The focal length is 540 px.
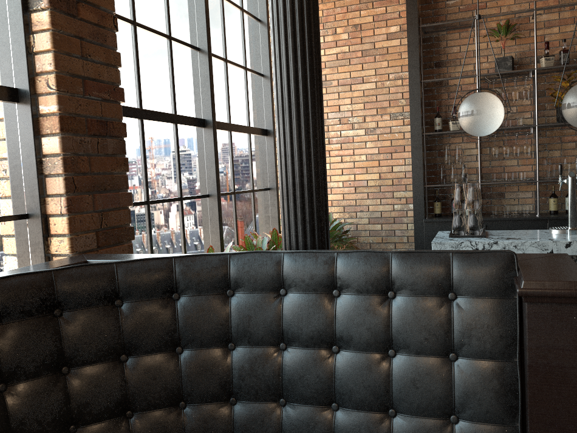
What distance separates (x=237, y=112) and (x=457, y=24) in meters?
3.01

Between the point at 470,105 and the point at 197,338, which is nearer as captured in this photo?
the point at 197,338

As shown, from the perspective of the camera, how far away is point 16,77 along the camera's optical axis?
7.83 feet

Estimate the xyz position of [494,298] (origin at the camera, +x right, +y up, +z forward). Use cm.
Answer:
(59, -23, 153)

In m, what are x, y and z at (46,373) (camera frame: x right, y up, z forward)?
(-0.71, -0.46, 1.58)

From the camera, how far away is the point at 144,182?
329 cm

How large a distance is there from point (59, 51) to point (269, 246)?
207 cm

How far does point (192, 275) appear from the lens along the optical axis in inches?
70.0

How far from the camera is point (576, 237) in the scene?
3856 mm

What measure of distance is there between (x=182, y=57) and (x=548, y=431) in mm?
3201

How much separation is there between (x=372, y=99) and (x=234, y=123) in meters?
2.13

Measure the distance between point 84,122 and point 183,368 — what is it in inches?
53.3

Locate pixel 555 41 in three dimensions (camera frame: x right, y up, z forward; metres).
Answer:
(2.83, 1.85, 5.71)

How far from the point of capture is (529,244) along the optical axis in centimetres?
381

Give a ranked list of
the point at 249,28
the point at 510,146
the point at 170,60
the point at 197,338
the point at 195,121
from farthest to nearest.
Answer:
the point at 510,146, the point at 249,28, the point at 195,121, the point at 170,60, the point at 197,338

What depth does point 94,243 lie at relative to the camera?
2.55m

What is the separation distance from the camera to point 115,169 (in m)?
2.72

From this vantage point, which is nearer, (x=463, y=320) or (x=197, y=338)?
(x=463, y=320)

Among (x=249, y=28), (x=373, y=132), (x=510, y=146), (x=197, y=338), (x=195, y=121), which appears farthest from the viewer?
(x=373, y=132)

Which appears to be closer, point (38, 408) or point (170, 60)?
point (38, 408)

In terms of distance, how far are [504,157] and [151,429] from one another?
17.5 ft

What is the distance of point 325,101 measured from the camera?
6.21 meters

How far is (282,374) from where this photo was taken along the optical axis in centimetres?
172
